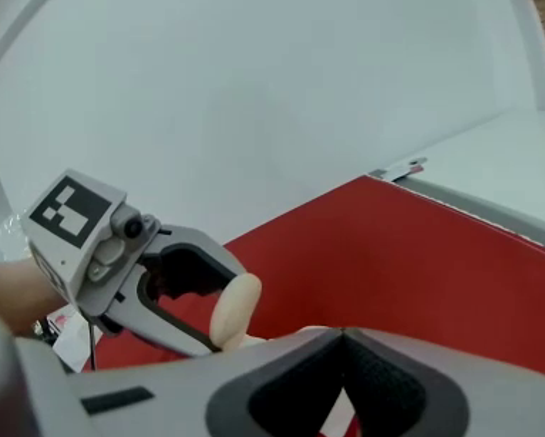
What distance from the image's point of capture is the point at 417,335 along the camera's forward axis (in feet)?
0.60

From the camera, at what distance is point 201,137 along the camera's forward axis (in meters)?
0.72

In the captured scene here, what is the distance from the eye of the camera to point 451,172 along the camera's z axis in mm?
416

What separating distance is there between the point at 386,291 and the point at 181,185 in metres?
0.73

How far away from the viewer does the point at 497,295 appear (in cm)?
14.7

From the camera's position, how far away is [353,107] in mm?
659

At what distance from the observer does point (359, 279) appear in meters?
0.31

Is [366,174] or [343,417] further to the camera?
[366,174]

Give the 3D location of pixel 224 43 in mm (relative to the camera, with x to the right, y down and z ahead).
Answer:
(-191, -563, 617)

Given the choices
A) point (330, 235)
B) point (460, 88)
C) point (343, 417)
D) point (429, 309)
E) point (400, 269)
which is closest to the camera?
point (343, 417)

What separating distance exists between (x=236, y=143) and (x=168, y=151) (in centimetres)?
24.1

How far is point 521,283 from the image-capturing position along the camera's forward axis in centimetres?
13.2

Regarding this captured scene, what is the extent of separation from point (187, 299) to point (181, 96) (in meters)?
0.62

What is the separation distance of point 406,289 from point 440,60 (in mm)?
915

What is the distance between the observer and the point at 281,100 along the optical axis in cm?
67.0

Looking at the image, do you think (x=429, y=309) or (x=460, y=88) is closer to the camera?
(x=429, y=309)

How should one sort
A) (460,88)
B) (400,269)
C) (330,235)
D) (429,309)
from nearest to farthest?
(429,309) < (400,269) < (330,235) < (460,88)

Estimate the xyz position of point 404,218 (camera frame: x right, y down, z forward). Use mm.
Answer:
(264, -1, 379)

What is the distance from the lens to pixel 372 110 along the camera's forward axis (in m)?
0.66

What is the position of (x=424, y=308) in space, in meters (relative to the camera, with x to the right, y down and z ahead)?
(0.177, 0.112, 0.203)

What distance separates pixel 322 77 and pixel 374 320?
2.387 ft

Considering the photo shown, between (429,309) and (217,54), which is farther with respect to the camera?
(217,54)

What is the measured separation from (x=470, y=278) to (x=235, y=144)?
723 millimetres
